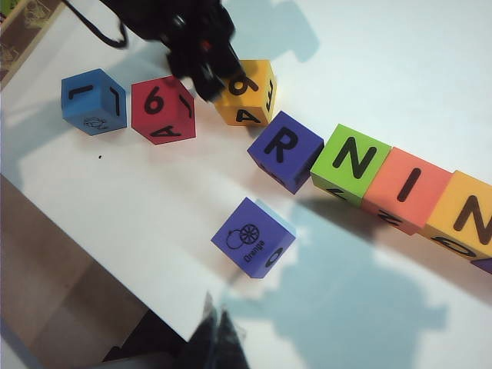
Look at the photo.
**Question:** If a sheet were pulled sideways across the picture so it covered the purple cube at 286,150 before the red block at 163,105, which side would it come from, right or left?
**Answer:** right

**Question:** If a push sent the red block at 163,105 sliding toward the purple cube at 286,150, which direction would it head from the camera's viewpoint, right or left?
**Answer:** right

